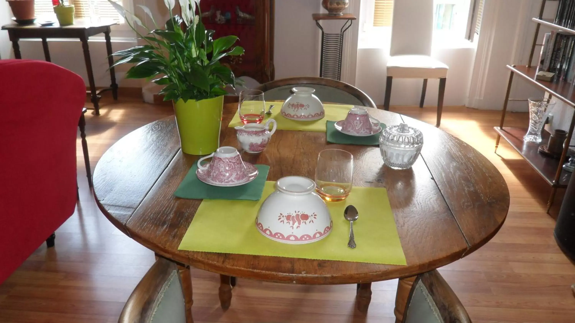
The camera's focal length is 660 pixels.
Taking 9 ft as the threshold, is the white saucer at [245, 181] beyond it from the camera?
No
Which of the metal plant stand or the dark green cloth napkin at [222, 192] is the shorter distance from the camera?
The dark green cloth napkin
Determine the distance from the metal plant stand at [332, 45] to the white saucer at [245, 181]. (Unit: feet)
9.3 ft
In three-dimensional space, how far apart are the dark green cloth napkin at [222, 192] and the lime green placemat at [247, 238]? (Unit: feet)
0.6 ft
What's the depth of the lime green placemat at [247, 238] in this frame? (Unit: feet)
4.3 ft
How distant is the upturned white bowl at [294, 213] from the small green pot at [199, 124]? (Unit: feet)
1.5 ft
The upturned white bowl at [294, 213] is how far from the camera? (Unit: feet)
4.2 ft
